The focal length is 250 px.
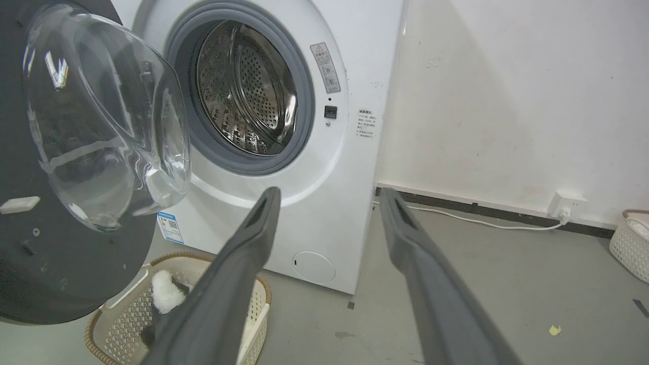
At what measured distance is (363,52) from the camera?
369 mm

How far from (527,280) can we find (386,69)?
776 mm

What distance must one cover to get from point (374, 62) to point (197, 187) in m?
0.492

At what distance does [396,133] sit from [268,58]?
515mm

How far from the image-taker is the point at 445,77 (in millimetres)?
799

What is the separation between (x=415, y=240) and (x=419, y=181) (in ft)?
3.201

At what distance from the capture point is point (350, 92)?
0.401 metres

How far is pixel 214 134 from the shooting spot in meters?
0.616

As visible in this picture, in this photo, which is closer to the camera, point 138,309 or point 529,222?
point 138,309

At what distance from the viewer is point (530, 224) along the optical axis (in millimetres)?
936

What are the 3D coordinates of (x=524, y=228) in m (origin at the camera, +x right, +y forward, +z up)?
(0.760, 0.919, -0.185)

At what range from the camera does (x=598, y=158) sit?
782 millimetres

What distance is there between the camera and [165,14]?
1.481 ft

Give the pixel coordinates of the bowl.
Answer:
(101, 122)

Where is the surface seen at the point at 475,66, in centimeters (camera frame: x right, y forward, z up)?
(47.3, 76.3, 35.7)

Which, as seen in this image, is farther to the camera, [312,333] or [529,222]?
[529,222]

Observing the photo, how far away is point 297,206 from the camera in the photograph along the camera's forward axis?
1.774 feet

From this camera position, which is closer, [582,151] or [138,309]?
[138,309]
